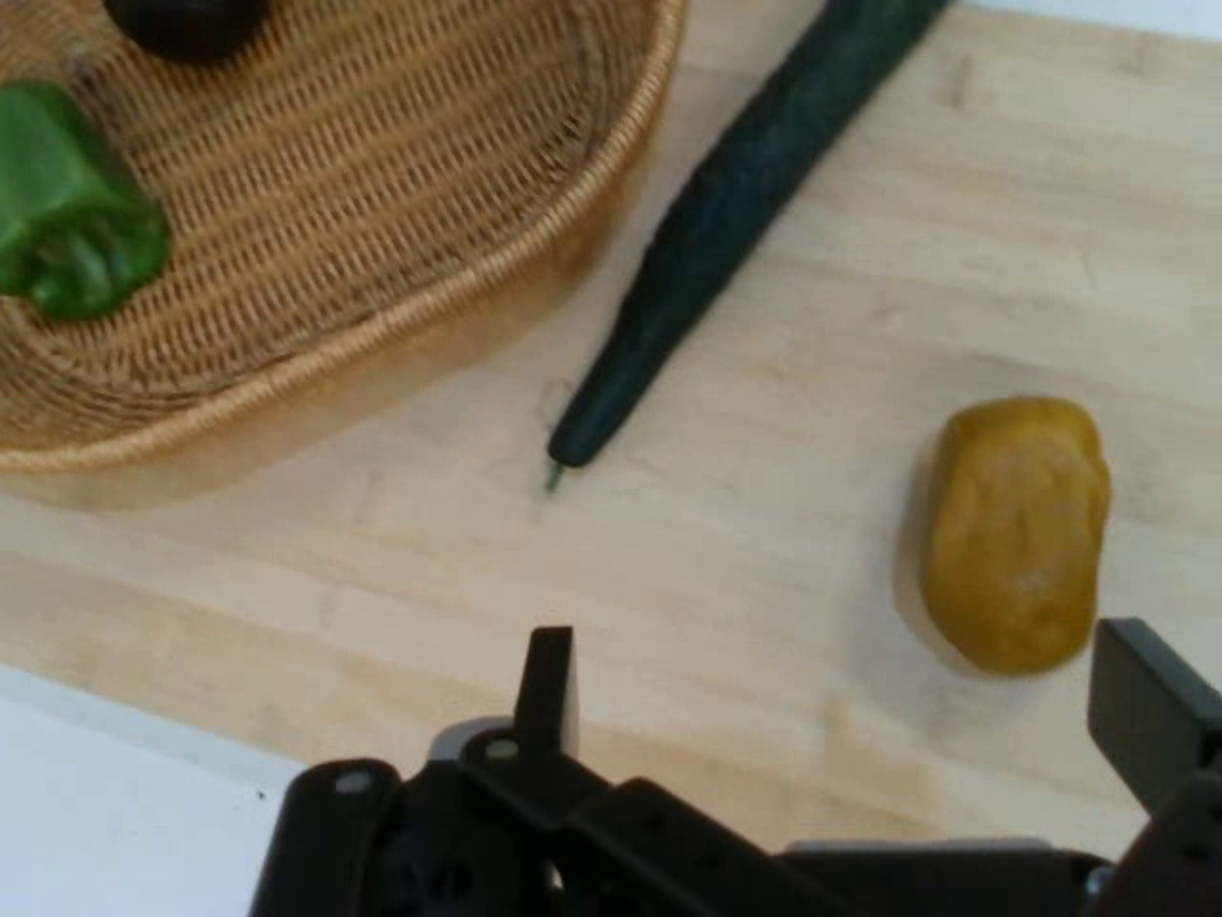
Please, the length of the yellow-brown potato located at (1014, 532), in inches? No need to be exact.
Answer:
4 in.
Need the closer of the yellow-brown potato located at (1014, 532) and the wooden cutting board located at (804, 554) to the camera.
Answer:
The yellow-brown potato.
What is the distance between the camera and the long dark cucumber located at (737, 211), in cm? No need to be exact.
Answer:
42 cm.
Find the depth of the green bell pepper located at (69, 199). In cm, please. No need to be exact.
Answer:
43 cm.
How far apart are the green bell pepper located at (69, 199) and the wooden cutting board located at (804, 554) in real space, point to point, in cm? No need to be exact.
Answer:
30 cm.
